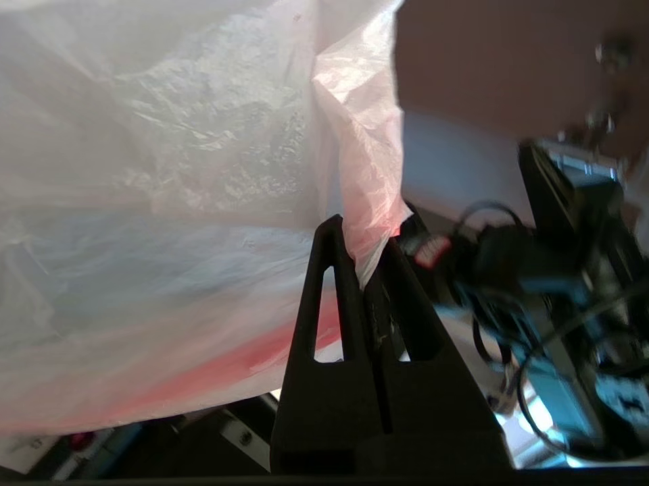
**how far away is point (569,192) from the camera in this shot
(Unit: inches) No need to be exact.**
Maybe 12in.

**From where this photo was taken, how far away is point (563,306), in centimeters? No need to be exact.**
Around 33cm.

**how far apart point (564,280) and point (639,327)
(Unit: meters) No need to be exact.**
I get 0.08m.

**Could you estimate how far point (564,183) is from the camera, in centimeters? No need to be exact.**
31cm or so.

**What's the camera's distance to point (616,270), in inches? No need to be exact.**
12in, roughly.

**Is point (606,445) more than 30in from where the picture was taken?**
No

